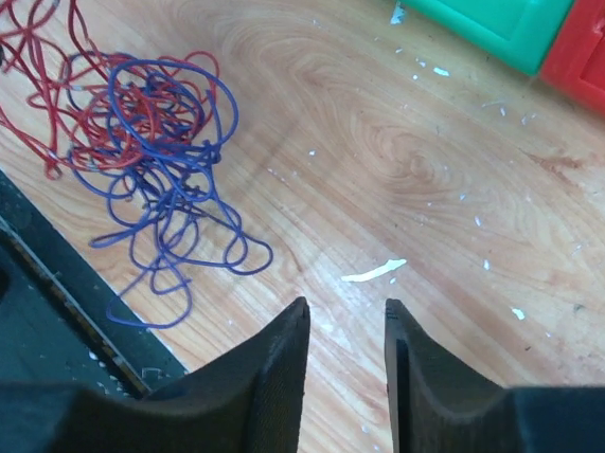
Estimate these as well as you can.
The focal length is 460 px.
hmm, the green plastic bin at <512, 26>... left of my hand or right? right
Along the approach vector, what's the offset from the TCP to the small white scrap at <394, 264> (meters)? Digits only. 0.06
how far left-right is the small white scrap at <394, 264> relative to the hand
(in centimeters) right: 2
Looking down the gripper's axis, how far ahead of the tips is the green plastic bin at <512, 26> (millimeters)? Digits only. 108
